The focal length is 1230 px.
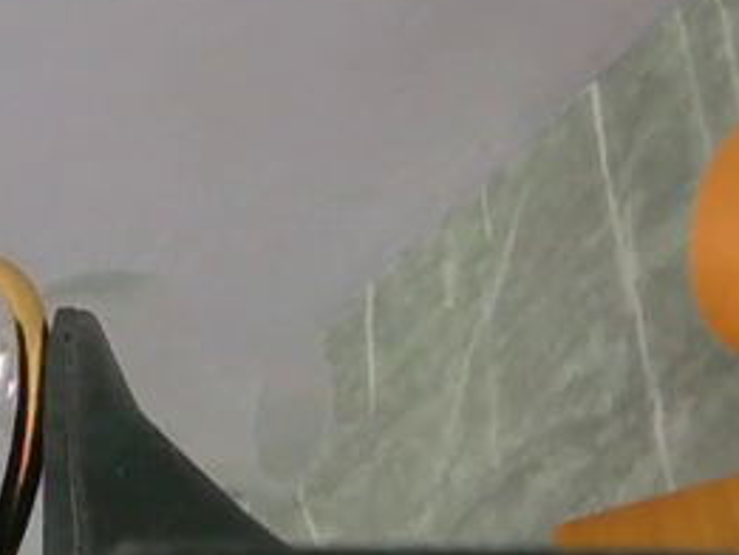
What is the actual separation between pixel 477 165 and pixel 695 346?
0.470ft

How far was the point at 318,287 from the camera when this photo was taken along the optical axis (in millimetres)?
640

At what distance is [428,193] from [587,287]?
0.098 m

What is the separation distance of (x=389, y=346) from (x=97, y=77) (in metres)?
0.200

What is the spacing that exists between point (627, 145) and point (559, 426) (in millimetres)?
118

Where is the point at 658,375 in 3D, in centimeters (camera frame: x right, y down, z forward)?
(10.3, 3.5, 50.1)

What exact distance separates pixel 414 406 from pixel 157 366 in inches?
5.98

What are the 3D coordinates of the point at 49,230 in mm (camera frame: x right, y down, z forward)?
(-151, -21, 570)

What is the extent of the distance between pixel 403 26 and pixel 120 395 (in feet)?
1.411

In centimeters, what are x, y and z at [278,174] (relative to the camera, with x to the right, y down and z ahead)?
(-4.3, -4.8, 57.5)

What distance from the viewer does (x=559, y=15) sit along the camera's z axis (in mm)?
536

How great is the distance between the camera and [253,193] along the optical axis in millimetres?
580

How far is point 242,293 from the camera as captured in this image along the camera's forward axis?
632mm

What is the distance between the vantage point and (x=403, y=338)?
0.611m

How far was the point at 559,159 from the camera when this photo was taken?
56.8 centimetres

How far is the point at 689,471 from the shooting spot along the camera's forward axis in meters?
0.481

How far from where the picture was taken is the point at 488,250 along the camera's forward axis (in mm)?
584

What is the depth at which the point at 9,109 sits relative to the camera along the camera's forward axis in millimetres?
508
